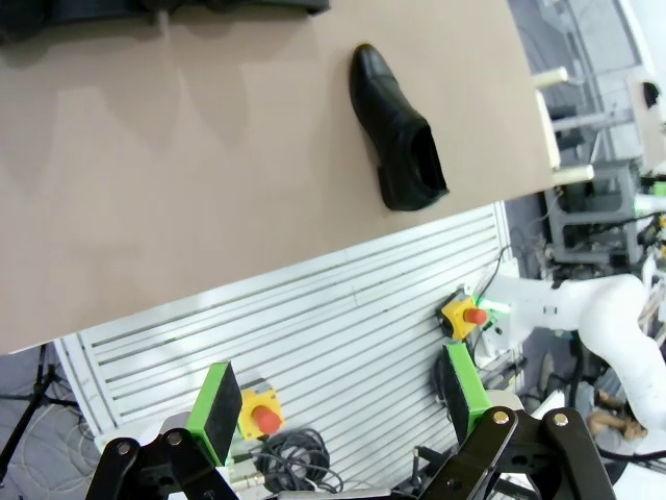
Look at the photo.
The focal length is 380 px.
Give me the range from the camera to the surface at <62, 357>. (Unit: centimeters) Approx. 45.2 cm.
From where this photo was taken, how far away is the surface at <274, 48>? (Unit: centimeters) Approx. 47.5 cm.
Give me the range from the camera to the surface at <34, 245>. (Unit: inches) Approx. 13.0 in.
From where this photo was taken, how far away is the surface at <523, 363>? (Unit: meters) Approx. 1.014 m.
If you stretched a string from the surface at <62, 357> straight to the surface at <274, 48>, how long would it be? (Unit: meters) Approx. 0.556 m.
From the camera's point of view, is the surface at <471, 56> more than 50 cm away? Yes.
